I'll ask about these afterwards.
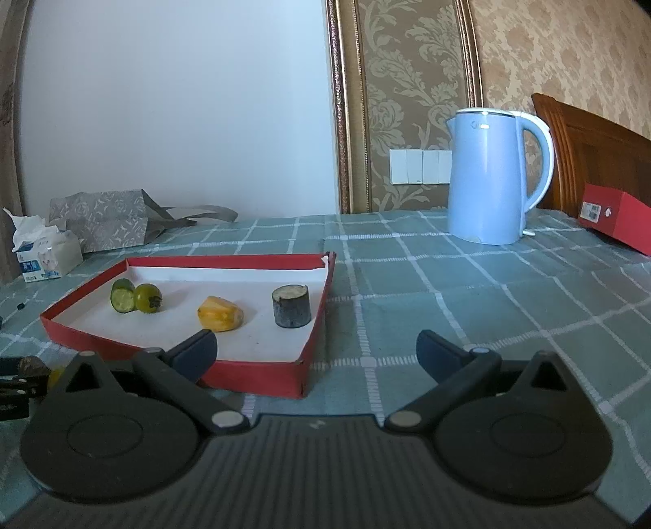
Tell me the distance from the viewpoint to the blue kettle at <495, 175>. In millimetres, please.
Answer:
427 mm.
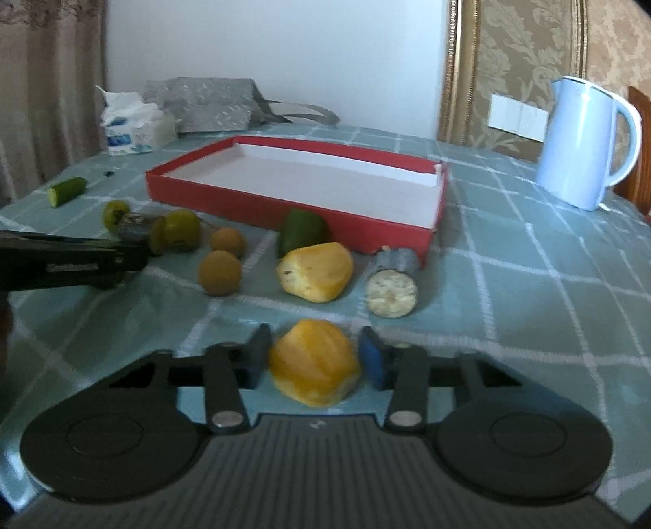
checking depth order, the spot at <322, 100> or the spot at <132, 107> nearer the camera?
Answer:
The spot at <132, 107>.
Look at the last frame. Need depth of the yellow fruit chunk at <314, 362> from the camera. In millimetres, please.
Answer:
130 mm.
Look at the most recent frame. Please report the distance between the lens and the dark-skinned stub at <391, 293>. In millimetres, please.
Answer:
180 mm.
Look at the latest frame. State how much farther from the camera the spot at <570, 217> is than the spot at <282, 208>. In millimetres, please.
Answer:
99 mm.
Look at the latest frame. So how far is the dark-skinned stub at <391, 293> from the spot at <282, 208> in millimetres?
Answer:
113 mm.
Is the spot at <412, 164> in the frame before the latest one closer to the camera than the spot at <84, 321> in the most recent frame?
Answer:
No.
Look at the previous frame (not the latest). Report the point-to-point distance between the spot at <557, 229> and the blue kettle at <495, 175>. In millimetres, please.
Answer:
245 mm.
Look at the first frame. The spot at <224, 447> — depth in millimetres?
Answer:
47 mm.
